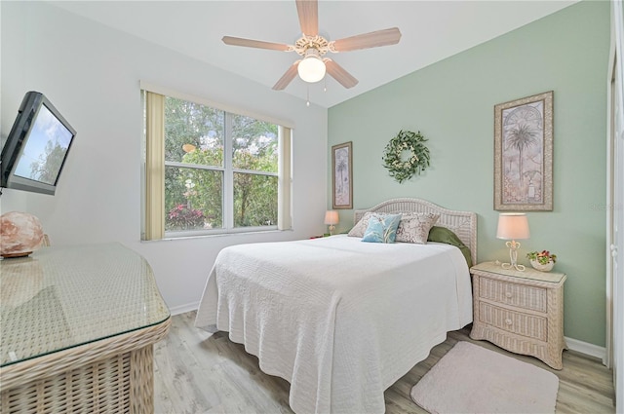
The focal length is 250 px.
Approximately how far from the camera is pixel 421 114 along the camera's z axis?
3.24m

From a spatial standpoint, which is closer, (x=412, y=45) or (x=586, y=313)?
(x=586, y=313)

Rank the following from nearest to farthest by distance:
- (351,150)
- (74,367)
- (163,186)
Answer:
(74,367), (163,186), (351,150)

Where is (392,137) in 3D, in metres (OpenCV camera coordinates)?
(1.12, -0.96, 3.55)

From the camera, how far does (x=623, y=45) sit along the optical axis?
1.06 meters

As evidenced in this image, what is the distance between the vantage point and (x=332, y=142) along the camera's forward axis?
14.5ft

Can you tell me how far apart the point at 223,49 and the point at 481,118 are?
115 inches

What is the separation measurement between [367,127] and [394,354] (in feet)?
10.5

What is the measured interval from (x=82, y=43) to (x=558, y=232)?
4612 mm

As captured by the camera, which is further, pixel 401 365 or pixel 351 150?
pixel 351 150

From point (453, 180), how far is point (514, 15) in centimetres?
160

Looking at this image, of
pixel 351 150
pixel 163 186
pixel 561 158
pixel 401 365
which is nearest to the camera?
pixel 401 365

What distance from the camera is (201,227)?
318cm

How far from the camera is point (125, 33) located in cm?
255

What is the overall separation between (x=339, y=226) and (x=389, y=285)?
2816 mm

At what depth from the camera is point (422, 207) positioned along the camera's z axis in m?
3.19

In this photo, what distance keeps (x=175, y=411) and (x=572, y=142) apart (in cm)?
357

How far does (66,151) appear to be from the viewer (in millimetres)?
1972

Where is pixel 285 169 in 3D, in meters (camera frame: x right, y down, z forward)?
(-0.41, -0.58, 3.90)

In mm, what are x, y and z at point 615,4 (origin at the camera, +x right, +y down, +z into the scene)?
(1442, -963, 1210)

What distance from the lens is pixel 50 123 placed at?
1616mm

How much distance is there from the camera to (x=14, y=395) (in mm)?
462

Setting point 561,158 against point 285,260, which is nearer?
point 285,260
